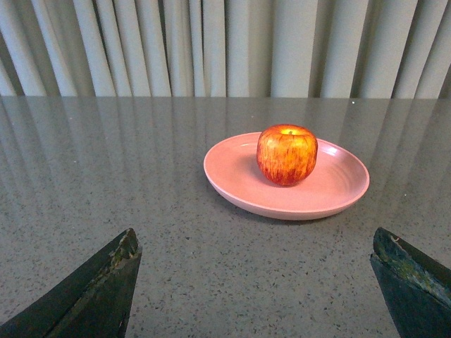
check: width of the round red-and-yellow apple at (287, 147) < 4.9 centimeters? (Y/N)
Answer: N
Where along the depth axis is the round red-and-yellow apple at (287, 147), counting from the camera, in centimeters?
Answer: The depth is 29.2 centimeters.
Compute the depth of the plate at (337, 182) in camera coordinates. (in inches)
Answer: The plate at (337, 182) sits about 13.1 inches away.
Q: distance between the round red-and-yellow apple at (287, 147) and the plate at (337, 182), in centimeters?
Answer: Looks like 8.8 centimeters.
